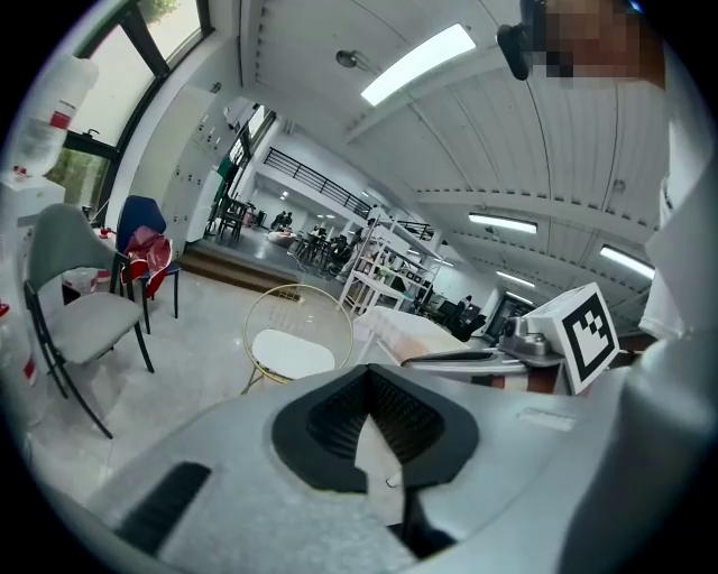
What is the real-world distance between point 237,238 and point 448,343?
160.81 inches

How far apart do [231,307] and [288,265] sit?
1.738 metres

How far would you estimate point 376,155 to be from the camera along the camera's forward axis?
8.836ft

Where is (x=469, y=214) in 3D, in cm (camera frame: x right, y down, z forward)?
(181.8, -122.5, 253.8)

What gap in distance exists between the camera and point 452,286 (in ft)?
15.800

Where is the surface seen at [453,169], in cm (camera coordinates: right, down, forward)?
(138.5, -179.2, 214.9)

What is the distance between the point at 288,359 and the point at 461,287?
5.206m

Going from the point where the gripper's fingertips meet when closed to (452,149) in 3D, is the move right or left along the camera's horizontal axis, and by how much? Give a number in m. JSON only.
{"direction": "right", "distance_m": 1.175}

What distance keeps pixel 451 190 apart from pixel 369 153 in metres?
1.666

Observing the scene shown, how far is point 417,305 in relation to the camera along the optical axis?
421.6cm

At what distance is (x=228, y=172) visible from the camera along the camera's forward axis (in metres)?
2.114

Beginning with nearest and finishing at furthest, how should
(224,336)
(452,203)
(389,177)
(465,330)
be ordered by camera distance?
(224,336)
(452,203)
(389,177)
(465,330)

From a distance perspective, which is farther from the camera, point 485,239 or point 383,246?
point 485,239

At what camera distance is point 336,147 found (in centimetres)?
240.5

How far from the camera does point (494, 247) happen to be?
12.578ft

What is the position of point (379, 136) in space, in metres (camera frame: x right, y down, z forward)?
(0.242, -2.318, 2.127)

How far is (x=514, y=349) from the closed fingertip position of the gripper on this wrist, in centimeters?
14.5

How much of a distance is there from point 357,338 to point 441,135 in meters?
2.520

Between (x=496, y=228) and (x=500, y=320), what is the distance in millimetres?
3235

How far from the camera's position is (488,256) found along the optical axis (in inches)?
170.43

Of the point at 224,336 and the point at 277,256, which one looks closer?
the point at 224,336

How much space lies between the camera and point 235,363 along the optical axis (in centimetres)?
95.1

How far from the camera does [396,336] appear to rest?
86.0 cm

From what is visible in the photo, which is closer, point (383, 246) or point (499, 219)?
point (499, 219)

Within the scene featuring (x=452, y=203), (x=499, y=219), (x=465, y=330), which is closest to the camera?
(x=499, y=219)

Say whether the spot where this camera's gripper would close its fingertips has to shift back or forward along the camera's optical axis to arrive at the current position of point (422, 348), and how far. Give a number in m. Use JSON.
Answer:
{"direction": "forward", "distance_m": 0.619}

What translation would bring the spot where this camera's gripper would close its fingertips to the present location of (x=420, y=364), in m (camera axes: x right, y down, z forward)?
(0.042, 0.018, 0.031)
